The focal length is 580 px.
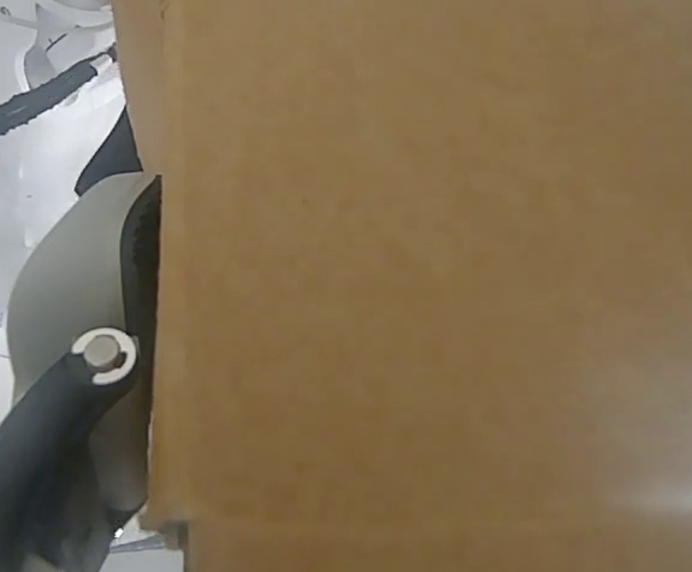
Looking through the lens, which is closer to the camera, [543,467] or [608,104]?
[543,467]

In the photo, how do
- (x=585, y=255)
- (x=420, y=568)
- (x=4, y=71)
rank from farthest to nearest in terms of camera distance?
(x=4, y=71), (x=585, y=255), (x=420, y=568)

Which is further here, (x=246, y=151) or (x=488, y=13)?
(x=488, y=13)

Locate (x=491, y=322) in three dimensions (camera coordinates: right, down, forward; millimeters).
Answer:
(19, 5, 86)

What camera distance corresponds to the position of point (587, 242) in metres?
0.095

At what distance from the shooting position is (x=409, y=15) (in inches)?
4.06

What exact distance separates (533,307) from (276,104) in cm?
4.7

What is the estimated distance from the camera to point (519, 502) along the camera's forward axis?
3.00 inches

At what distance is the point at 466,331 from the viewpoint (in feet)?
0.277

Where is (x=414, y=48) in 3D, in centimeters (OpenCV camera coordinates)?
(1.2, -4.0, 10.1)

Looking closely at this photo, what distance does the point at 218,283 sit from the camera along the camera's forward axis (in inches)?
3.03

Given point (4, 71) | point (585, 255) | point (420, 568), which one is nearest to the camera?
point (420, 568)

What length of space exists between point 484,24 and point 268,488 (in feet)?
0.279

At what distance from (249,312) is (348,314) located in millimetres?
13

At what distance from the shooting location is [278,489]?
0.069 meters

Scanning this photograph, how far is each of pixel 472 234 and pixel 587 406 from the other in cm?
2.6

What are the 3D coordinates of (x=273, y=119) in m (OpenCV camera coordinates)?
(-0.011, -0.026, 0.089)

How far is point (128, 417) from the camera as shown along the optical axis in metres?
0.082

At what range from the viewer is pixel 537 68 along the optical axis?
0.345 feet

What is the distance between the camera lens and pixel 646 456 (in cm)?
8.4

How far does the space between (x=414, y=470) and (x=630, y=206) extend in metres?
0.053

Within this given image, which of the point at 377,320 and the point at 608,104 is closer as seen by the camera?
the point at 377,320
